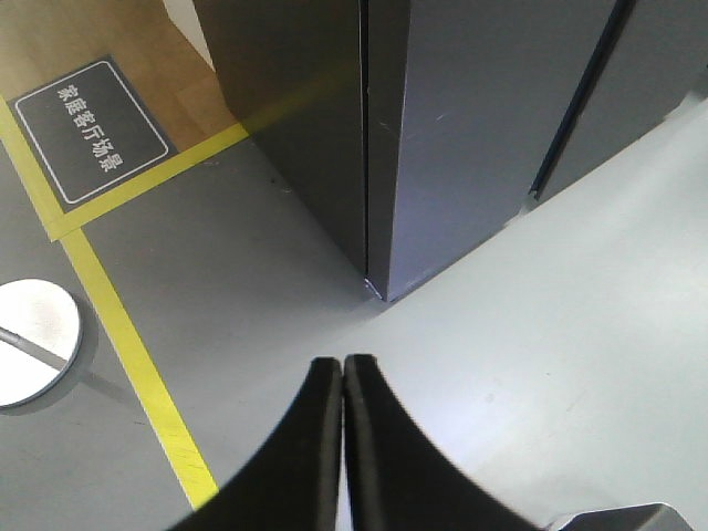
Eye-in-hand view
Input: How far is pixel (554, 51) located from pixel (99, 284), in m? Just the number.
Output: 1.00
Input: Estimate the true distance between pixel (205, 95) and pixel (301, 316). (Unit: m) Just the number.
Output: 0.66
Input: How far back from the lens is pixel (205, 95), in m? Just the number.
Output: 1.42
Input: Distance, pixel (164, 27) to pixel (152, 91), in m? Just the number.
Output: 0.23
